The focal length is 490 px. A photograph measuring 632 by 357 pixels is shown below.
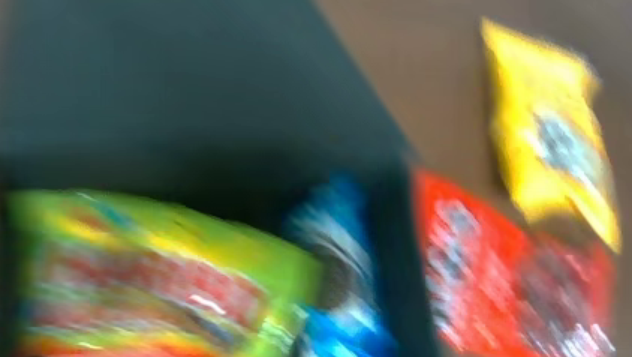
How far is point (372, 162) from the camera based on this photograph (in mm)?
264

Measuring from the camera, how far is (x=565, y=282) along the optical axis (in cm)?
33.7

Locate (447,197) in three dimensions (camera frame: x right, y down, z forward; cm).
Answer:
(8.9, 1.3, 33.9)

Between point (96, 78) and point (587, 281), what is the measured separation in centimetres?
34.7

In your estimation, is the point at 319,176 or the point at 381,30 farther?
the point at 381,30

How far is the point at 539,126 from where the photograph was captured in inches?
15.05

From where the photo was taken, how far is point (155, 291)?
0.223 metres

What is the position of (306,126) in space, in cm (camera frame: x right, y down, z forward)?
(-0.6, -2.8, 26.8)

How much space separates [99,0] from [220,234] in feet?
0.497

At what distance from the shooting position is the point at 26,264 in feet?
0.709

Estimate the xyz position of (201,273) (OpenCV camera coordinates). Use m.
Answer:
(-0.056, 0.046, 0.231)

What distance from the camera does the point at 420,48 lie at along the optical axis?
403 millimetres

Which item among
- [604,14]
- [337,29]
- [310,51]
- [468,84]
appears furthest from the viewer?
[604,14]

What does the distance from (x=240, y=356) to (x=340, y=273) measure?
0.216 ft

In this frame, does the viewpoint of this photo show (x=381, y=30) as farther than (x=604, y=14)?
No

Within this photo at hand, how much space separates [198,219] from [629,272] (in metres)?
0.374

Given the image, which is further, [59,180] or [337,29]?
[337,29]

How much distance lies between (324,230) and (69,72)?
0.522 ft

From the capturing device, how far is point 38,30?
25.5 centimetres

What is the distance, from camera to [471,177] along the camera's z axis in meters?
0.378

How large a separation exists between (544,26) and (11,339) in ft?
1.641

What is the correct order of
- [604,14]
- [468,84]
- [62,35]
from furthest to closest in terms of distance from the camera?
[604,14]
[468,84]
[62,35]

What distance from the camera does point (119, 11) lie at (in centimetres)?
27.1
